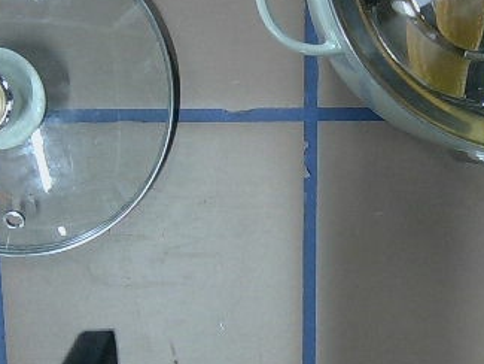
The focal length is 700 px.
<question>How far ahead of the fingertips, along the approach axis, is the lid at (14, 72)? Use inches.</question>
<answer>12.3 inches.</answer>
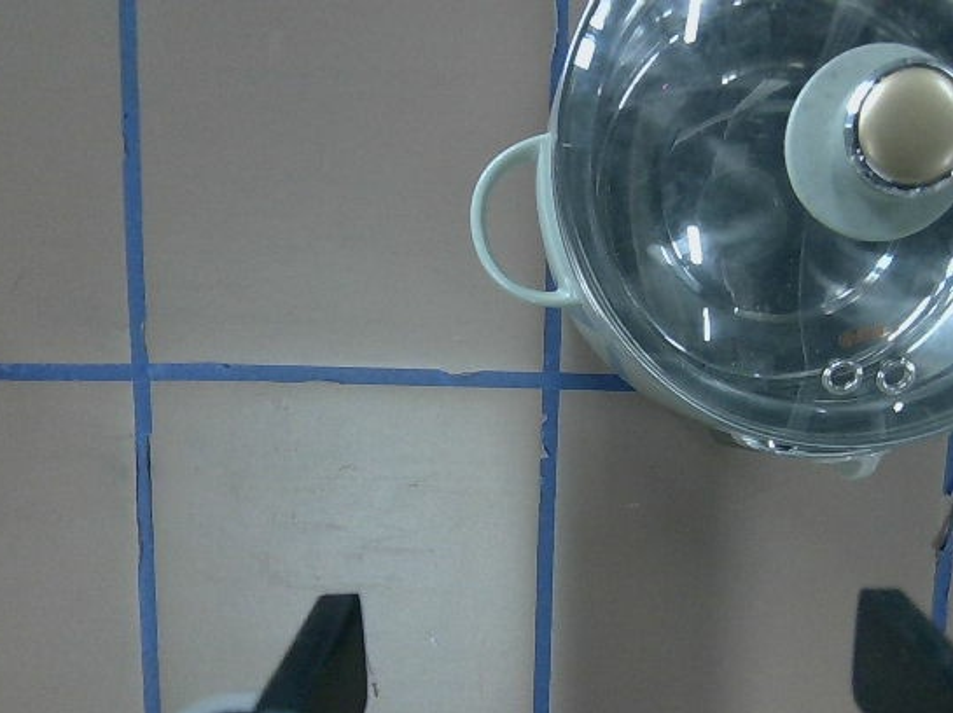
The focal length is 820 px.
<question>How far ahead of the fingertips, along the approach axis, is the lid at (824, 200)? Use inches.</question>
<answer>6.3 inches.</answer>
